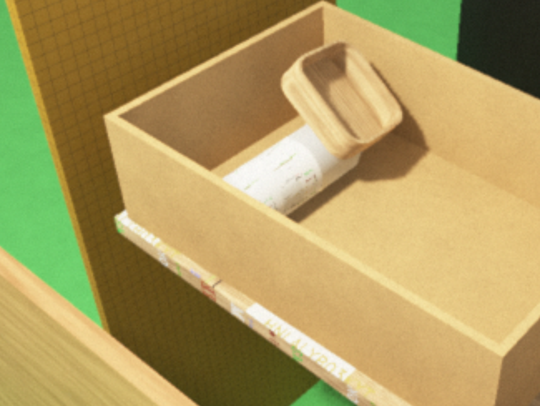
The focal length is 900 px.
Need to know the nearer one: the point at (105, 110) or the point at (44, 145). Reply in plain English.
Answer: Looks like the point at (105, 110).
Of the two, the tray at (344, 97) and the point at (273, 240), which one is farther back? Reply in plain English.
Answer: That would be the tray at (344, 97).
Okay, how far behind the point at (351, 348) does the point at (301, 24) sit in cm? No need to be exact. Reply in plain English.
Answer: I'd say 31 centimetres.
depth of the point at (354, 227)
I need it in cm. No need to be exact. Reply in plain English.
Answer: 126 centimetres, roughly.
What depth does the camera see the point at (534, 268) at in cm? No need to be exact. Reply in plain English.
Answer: That's 117 centimetres.
